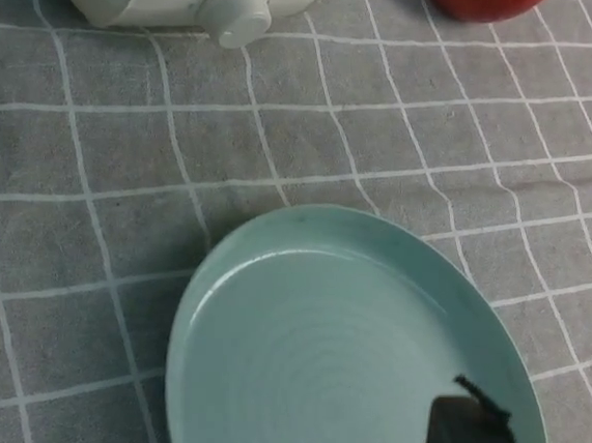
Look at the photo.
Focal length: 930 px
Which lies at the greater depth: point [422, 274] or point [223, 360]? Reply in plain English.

Point [422, 274] is farther.

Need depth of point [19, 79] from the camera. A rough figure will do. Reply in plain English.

0.39 metres from the camera.

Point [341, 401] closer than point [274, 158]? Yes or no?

Yes

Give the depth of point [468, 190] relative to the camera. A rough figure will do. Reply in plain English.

It's about 0.52 metres away.

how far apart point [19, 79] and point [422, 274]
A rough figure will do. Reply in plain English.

I get 0.20 metres.

